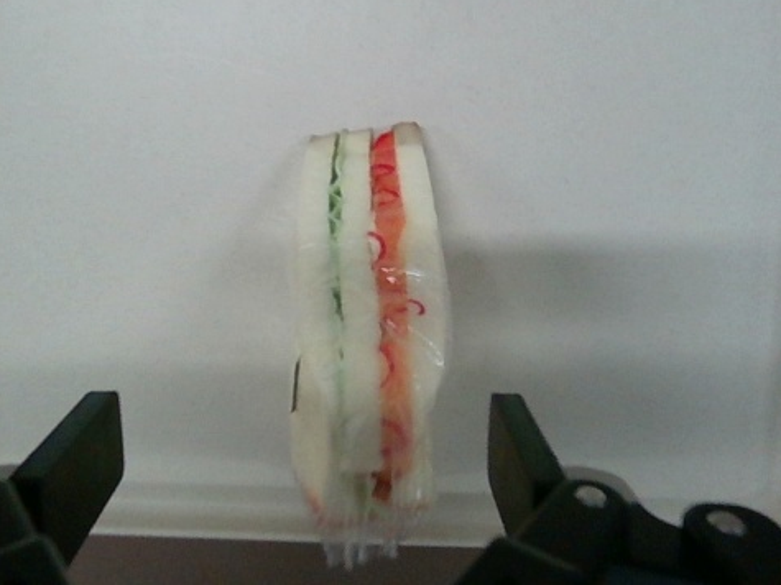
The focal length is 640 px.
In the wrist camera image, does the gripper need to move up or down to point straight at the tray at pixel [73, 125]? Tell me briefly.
Up, in the camera frame.
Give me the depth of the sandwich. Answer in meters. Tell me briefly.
Roughly 0.202 m.
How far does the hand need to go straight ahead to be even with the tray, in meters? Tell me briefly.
Around 0.119 m to go.
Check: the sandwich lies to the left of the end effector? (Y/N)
N.
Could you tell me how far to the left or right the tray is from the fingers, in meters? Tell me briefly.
Something like 0.108 m left.
